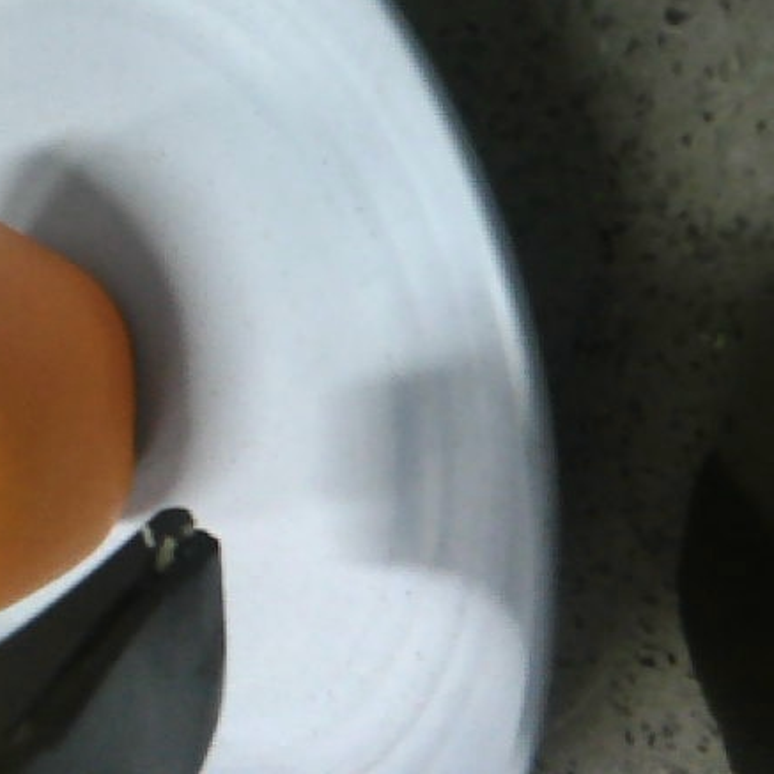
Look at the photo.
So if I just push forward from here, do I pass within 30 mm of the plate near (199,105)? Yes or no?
No
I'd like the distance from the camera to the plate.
Roughly 150 mm
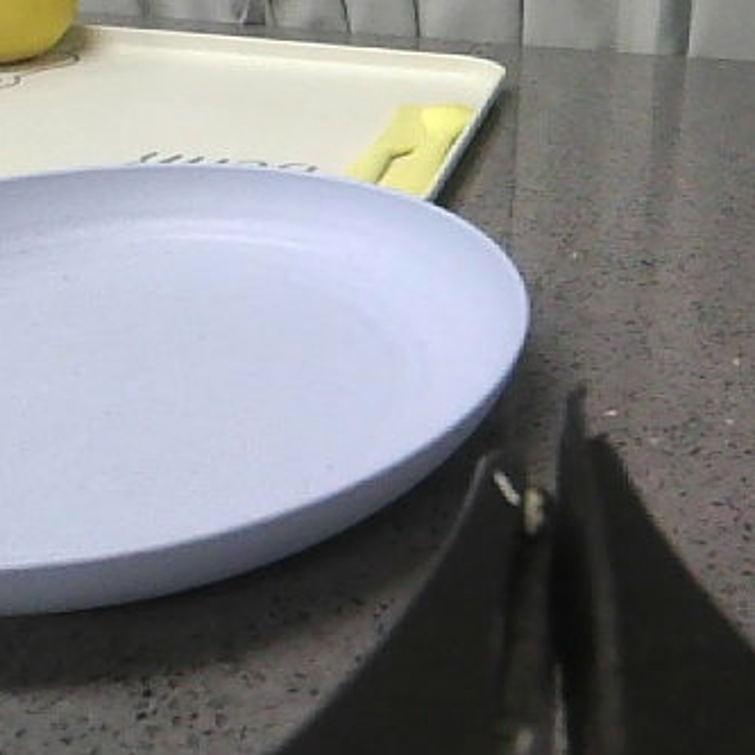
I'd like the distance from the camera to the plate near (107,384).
Roughly 323 mm
